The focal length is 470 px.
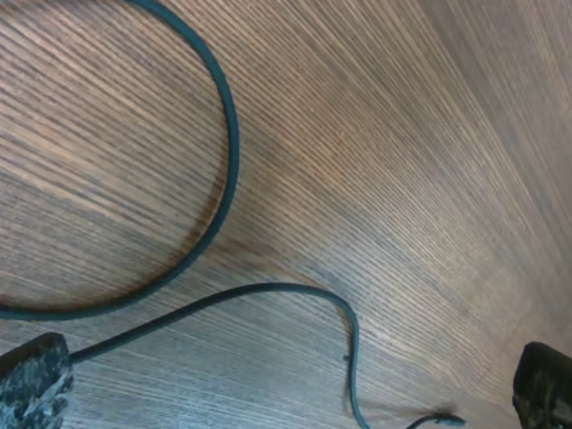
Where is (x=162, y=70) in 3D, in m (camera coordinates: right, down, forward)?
(-0.043, -0.050, 0.161)

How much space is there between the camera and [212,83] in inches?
6.82

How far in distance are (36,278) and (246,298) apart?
0.09 metres

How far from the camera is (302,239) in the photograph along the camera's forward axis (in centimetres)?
22.7

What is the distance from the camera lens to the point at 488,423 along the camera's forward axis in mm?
449

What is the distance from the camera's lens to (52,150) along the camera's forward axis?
0.499ft

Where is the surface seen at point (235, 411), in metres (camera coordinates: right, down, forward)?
(-0.026, 0.102, 0.244)

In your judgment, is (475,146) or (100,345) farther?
(475,146)

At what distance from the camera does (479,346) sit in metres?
0.38

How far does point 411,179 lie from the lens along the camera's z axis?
0.837ft

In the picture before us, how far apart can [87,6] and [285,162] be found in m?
0.10

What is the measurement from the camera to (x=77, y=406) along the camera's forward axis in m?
0.19

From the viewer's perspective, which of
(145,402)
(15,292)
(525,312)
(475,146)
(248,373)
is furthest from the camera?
(525,312)

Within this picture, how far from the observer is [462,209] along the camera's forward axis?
29.3cm

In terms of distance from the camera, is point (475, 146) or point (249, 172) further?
point (475, 146)

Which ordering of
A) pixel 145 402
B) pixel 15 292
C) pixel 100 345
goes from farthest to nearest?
pixel 145 402 → pixel 100 345 → pixel 15 292

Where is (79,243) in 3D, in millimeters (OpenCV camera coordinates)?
(-74, 10, 169)

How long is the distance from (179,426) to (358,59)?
0.19 m

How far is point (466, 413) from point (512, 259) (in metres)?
0.15

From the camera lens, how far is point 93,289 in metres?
0.18

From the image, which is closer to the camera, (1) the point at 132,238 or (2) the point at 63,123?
(2) the point at 63,123

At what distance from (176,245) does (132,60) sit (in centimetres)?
7.3

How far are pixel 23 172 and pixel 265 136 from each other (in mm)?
90
